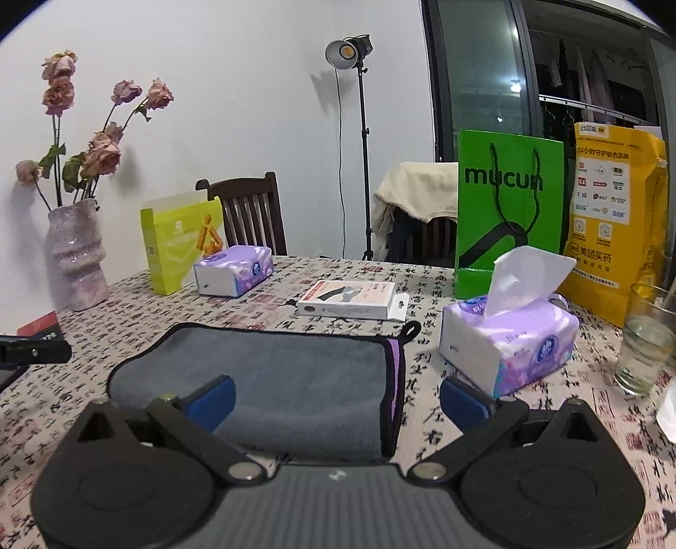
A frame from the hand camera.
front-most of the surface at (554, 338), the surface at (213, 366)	The surface at (554, 338)
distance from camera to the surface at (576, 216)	38.0 cm
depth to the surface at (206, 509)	4.2 cm
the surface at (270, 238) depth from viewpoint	130.0 cm
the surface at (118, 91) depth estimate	40.0 cm
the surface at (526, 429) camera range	7.5 cm
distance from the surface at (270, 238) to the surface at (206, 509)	132.5 cm
